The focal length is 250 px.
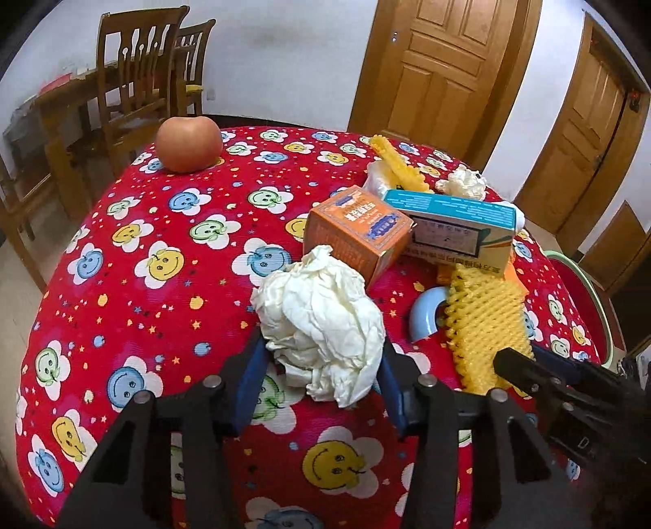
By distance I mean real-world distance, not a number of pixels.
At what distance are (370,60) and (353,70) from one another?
0.416 feet

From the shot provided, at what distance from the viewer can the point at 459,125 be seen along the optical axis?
136.6cm

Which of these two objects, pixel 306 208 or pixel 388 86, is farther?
pixel 388 86

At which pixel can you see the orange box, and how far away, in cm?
[358,232], 12.6 cm

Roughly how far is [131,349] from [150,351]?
13 mm

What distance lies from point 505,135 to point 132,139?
79.43 inches

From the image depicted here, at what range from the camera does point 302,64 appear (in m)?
1.203

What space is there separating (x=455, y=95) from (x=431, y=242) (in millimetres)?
1794

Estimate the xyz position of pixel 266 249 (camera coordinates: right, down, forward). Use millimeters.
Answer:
(-39, -14, 168)

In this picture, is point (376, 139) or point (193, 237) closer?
point (193, 237)

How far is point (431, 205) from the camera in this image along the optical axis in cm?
13.7

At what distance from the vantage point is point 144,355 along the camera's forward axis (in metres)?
0.105

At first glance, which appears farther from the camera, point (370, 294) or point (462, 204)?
point (370, 294)

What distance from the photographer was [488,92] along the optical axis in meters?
1.101

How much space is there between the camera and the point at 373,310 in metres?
0.093

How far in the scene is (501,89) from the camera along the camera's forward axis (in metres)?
0.973

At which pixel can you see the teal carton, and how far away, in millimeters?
(460,228), 129 millimeters

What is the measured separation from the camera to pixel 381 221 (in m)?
0.136

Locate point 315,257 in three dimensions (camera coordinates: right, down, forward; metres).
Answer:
(-0.003, -0.005, 0.102)
